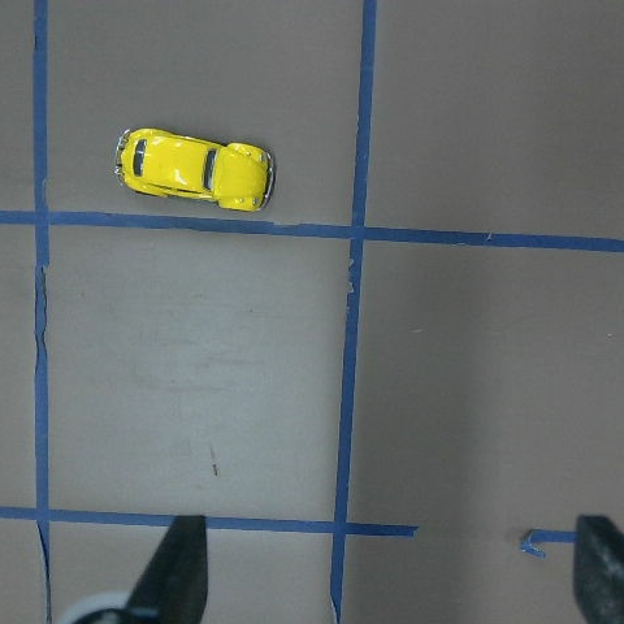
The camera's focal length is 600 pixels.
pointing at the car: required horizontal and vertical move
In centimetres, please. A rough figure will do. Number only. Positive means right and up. (-14, 13)
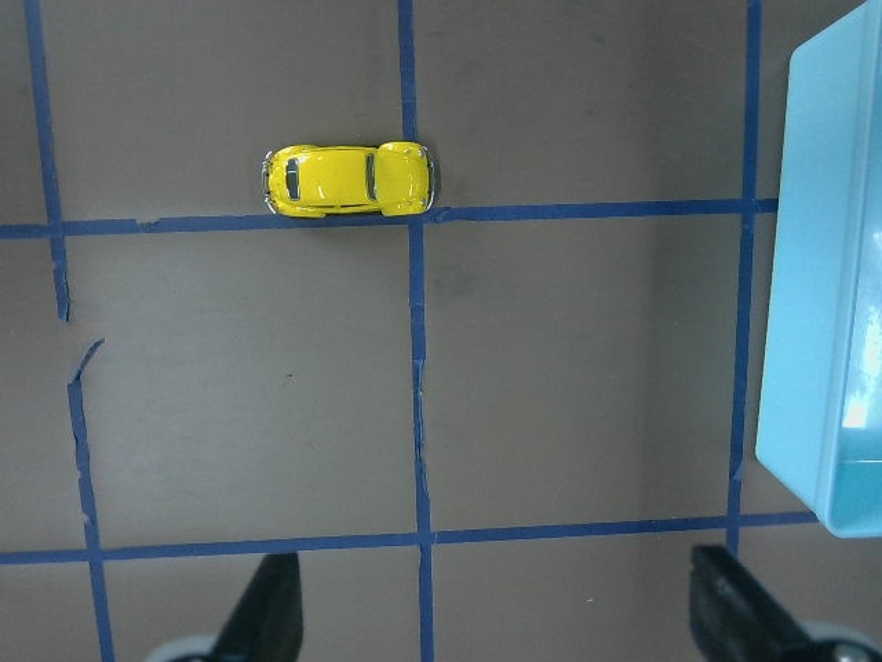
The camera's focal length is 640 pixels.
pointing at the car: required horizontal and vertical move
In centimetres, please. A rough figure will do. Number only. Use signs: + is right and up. (-10, 12)
